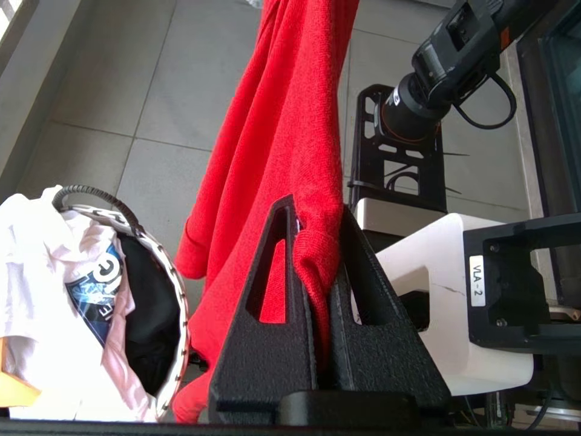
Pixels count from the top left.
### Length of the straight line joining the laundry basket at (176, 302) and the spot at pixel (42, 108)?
roughly 750 millimetres

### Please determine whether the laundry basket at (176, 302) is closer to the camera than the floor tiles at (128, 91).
yes

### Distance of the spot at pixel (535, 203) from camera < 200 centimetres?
yes

